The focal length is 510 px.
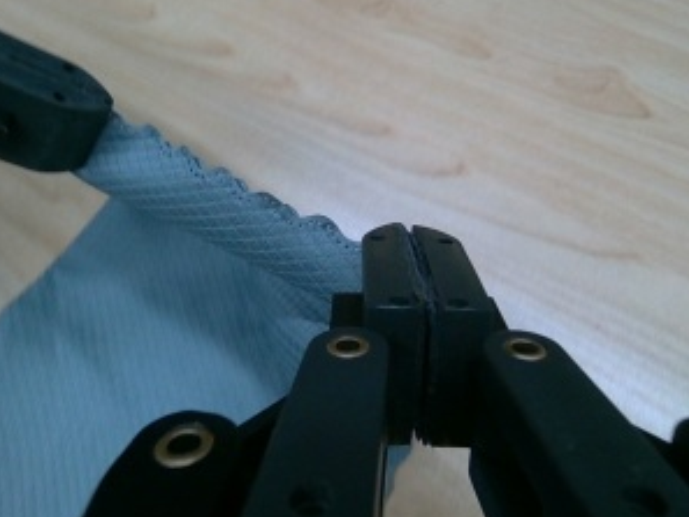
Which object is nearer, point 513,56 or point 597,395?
point 597,395

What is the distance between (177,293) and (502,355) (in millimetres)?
125

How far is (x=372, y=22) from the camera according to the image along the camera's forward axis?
0.225m

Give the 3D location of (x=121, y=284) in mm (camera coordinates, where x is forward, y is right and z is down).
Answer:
(174, -75, 9)

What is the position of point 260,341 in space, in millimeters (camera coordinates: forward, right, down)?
(150, -24, 25)

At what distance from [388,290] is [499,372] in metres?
0.022

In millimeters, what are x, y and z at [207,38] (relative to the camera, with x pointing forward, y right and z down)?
(229, -62, -100)

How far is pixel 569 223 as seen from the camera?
17.0 centimetres

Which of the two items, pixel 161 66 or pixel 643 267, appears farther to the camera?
pixel 161 66

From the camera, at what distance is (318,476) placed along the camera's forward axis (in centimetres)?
4.9

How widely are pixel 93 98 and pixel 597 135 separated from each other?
168mm

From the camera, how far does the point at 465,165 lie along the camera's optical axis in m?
0.185

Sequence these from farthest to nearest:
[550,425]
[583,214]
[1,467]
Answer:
[583,214] > [1,467] > [550,425]

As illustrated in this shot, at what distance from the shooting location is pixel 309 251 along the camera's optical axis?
0.110 metres

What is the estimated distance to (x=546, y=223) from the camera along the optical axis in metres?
0.170

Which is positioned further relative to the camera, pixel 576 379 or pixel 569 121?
pixel 569 121

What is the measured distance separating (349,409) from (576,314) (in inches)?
4.75

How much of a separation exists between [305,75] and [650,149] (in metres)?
0.139

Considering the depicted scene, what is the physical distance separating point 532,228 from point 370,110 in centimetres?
7.9

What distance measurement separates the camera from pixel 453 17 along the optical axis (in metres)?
0.222

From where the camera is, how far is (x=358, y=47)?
218mm

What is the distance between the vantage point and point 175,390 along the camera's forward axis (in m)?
0.148

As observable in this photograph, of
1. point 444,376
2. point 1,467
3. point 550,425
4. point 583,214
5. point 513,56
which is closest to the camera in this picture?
point 550,425
